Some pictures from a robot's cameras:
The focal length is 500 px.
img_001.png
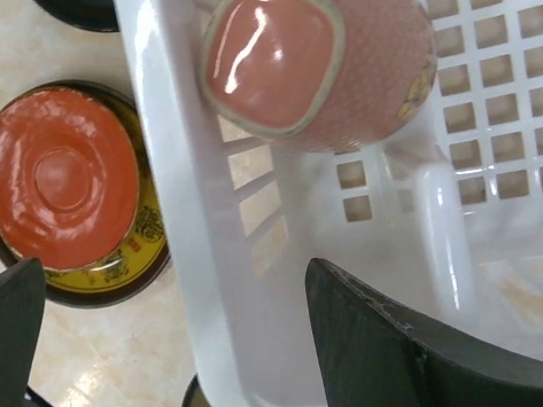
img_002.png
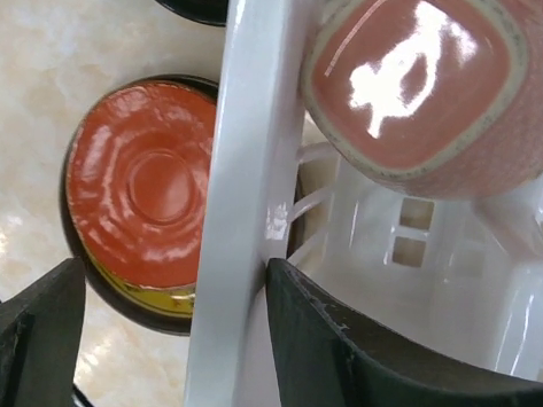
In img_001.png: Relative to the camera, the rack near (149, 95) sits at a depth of 16.3 centimeters.
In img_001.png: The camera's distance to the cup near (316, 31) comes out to 15.9 centimeters.
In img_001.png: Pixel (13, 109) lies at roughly 30.0 centimeters from the camera.
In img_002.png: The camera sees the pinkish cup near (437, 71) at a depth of 12.7 centimeters.
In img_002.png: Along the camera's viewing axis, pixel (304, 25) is 13.3 centimeters out.
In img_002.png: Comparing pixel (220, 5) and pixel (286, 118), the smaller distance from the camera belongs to pixel (286, 118).
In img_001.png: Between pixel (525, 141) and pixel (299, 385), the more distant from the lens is pixel (525, 141).
